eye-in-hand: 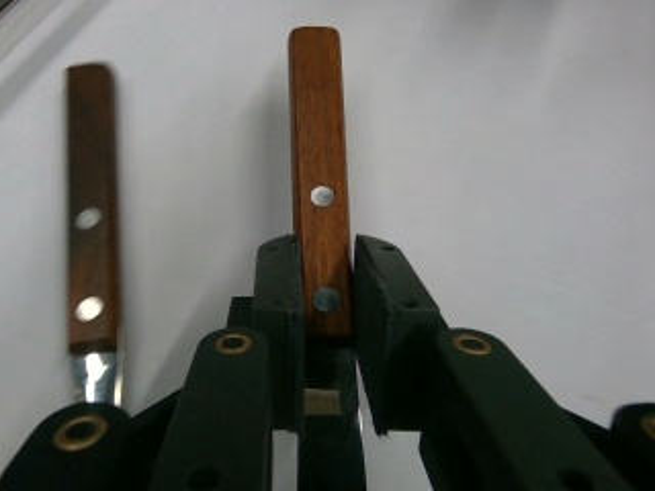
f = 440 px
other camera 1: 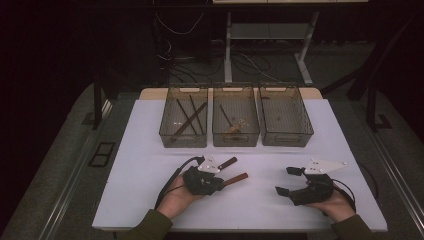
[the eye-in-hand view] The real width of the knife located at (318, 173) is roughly 0.012 m.
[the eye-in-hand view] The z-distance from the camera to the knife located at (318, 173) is 0.099 m.
